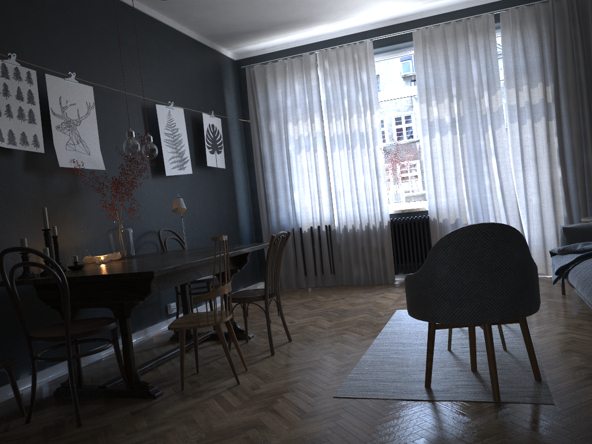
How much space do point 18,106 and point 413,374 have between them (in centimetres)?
293

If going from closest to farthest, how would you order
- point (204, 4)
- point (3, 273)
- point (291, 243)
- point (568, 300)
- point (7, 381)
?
point (3, 273) < point (7, 381) < point (568, 300) < point (204, 4) < point (291, 243)

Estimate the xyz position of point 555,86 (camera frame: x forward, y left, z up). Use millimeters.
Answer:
(5140, -2600, 1442)

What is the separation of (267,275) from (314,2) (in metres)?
3.07

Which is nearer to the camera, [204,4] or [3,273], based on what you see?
[3,273]

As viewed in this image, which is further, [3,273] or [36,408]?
[36,408]

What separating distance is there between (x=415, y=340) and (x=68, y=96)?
2.99 m

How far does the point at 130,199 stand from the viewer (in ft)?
14.4

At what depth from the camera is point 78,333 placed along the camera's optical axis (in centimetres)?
260

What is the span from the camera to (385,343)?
343cm

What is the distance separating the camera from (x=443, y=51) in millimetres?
5516

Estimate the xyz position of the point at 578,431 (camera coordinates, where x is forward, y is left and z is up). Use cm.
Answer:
(195, -108, -77)

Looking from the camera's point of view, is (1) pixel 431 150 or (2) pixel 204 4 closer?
(2) pixel 204 4

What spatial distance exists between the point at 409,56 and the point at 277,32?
157cm

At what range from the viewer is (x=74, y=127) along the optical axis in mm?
3724

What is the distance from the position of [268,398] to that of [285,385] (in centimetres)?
19

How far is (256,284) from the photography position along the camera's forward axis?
6.54 metres

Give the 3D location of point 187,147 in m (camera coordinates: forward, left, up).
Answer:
(5.14, 1.09, 0.83)

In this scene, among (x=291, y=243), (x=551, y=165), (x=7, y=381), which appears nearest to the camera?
(x=7, y=381)

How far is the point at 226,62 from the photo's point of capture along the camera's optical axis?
6.34 metres

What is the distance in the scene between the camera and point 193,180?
212 inches

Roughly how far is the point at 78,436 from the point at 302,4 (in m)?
4.37

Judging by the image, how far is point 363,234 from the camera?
5.92m
